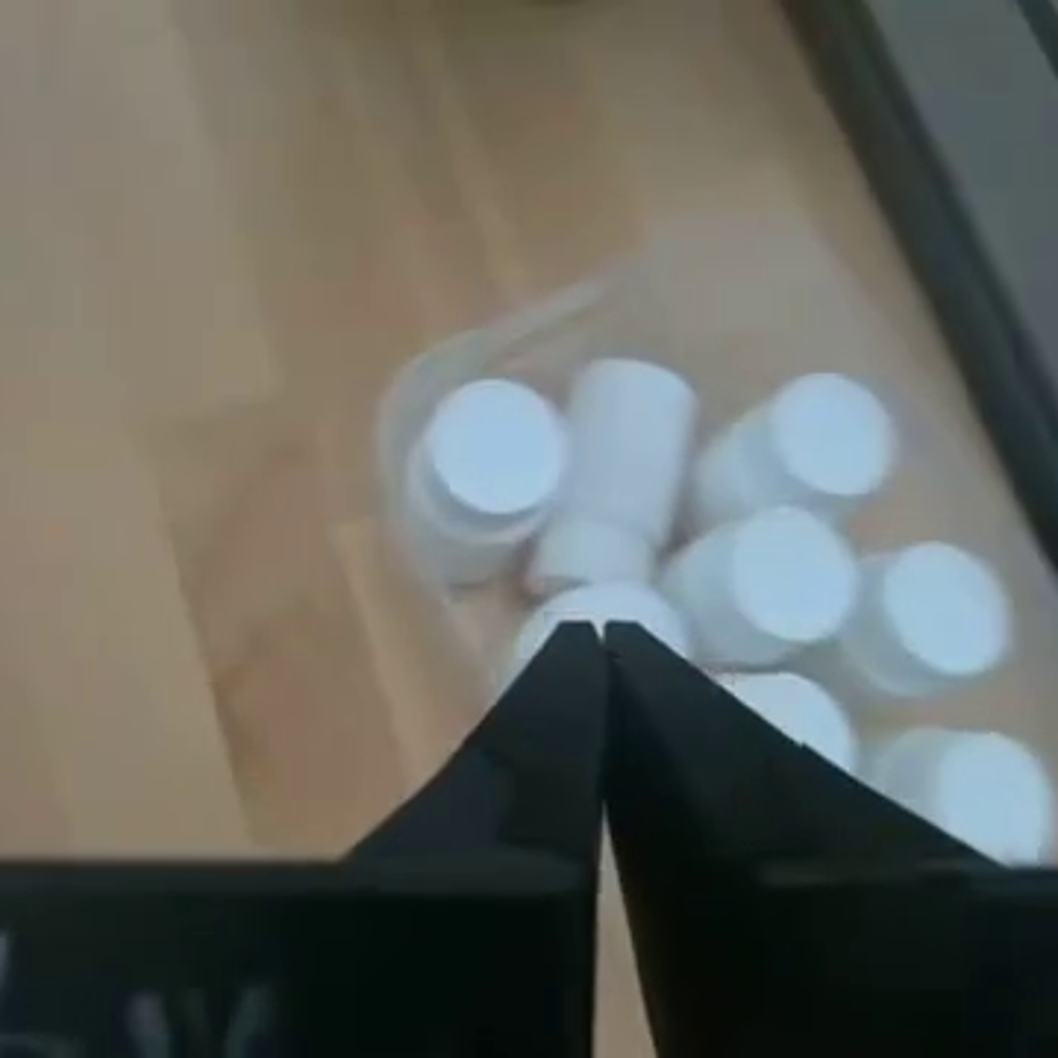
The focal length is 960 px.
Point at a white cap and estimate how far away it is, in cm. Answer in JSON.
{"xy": [762, 586], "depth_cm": 24.3}
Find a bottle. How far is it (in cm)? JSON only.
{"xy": [486, 465], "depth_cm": 23.7}
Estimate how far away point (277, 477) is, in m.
0.30
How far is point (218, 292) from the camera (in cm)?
31.3
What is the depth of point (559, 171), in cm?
35.1
